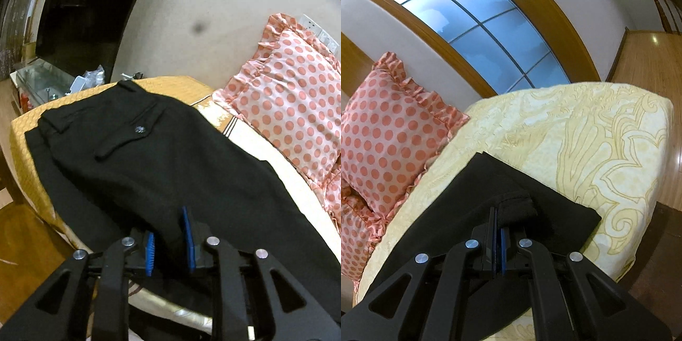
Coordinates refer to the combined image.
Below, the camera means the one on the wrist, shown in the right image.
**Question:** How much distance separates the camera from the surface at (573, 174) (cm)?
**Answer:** 12.5 cm.

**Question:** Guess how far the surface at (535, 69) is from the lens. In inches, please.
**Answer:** 42.6 in.

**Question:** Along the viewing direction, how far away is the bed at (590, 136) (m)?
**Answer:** 0.134 m.

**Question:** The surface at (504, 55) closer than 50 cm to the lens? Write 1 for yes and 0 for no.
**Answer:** 0

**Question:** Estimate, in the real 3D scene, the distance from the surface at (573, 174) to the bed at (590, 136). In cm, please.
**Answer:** 4.2 cm.

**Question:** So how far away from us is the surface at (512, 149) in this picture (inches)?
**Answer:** 7.8 in.

